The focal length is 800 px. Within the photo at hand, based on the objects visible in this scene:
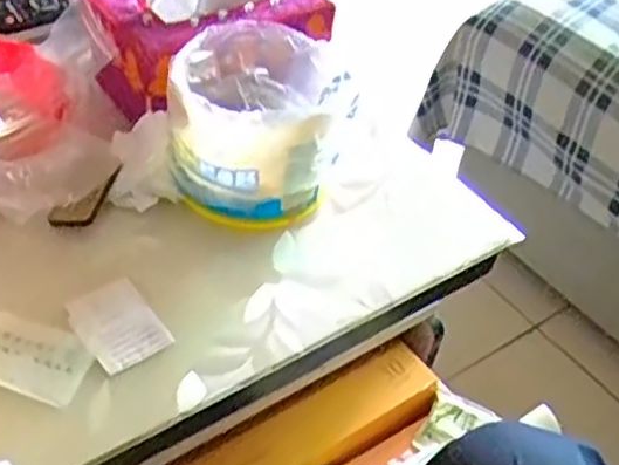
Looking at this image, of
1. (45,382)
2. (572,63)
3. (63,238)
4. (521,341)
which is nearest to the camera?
(45,382)

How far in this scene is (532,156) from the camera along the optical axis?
113.0 cm

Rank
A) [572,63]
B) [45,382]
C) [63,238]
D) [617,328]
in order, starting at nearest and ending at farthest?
[45,382], [63,238], [572,63], [617,328]

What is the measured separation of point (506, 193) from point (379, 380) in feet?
1.753

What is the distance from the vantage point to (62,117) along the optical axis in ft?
2.256

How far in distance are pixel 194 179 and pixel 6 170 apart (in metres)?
0.151

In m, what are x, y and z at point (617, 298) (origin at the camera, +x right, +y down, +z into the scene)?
(0.439, 0.094, 1.159)

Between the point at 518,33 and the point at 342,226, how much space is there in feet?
1.667

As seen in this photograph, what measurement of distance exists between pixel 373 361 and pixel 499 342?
2.030 ft

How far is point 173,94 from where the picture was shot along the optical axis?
646 millimetres

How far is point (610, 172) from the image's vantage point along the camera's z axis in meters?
1.032

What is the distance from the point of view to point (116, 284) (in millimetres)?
614

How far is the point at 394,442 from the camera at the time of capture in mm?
771

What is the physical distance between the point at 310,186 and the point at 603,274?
645 mm

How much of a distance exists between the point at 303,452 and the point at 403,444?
10.0cm

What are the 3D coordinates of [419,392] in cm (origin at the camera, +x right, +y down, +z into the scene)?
(10.8, 15.8, 79.2)

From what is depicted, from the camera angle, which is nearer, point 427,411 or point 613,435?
point 427,411

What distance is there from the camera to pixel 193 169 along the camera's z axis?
26.09 inches

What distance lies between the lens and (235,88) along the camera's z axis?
725mm

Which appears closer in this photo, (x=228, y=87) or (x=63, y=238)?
(x=63, y=238)

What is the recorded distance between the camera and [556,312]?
127.3 centimetres

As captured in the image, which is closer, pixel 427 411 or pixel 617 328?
pixel 427 411

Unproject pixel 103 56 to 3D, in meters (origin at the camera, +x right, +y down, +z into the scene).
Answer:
(-0.186, -0.158, 0.723)
